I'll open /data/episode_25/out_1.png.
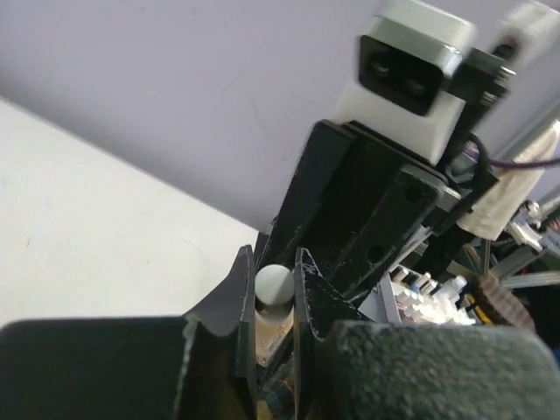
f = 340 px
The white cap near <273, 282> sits 11.4 centimetres from the camera.
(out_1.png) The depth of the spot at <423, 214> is 16.3 centimetres.
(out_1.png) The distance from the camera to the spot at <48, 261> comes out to 49.6 centimetres.
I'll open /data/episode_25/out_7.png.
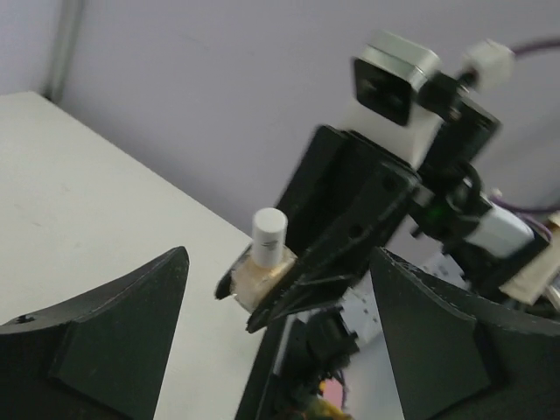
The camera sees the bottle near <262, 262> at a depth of 17.4 centimetres.
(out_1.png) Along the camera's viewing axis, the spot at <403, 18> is 14.8 centimetres out.
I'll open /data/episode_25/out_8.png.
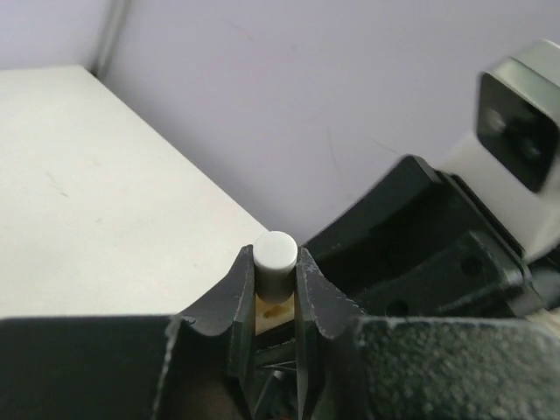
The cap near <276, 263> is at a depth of 11.7 centimetres.
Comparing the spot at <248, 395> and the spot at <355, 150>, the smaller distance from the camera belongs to the spot at <248, 395>.
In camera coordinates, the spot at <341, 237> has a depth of 16.4 centimetres.
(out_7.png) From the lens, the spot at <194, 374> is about 49.9 centimetres away.
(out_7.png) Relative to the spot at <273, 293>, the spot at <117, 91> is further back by 56.7 centimetres.
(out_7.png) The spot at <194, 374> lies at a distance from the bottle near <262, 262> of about 40.3 centimetres.
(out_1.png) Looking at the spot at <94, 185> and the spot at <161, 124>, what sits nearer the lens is the spot at <94, 185>.
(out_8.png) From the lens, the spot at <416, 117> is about 63.9 centimetres away.
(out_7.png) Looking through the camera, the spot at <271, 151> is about 75.5 centimetres away.
